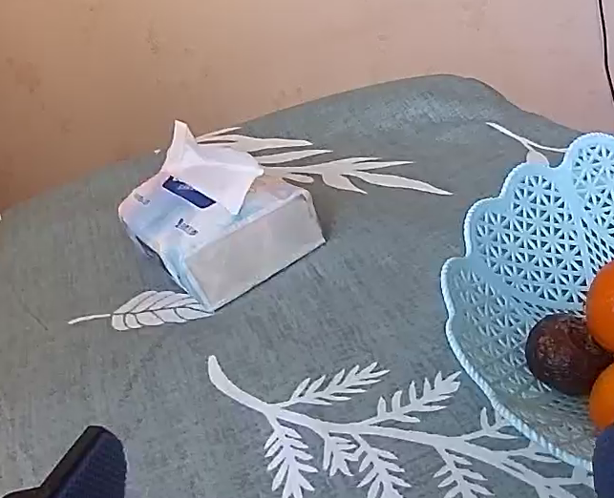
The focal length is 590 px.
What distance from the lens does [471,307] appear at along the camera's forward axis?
0.240 m

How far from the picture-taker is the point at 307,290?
0.341m

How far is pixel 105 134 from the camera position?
3.642ft

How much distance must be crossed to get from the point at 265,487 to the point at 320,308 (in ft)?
0.382

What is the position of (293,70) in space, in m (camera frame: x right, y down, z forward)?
(-0.030, -0.361, 1.150)

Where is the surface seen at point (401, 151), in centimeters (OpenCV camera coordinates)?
(7.7, -8.0, 47.2)

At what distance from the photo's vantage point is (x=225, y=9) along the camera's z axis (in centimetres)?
106.8

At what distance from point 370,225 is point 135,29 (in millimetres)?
860

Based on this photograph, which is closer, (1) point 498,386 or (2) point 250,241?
(1) point 498,386

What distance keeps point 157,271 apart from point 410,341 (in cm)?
20.5

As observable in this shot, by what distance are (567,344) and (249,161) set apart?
0.701ft

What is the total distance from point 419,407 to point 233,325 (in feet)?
0.405

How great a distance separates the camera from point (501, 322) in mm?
247

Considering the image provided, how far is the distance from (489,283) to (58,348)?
0.267 m

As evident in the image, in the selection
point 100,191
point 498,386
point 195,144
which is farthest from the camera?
point 100,191

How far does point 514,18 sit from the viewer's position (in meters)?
1.205

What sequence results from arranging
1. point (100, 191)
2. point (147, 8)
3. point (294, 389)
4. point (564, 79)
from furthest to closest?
point (564, 79) → point (147, 8) → point (100, 191) → point (294, 389)

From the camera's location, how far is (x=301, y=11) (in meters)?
1.104

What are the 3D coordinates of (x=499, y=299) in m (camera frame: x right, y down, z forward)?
(0.087, 0.023, 0.256)

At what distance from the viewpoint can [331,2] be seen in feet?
3.633

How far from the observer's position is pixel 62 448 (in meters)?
0.278

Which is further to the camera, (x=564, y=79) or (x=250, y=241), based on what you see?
(x=564, y=79)

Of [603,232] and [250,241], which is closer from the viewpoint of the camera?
[603,232]
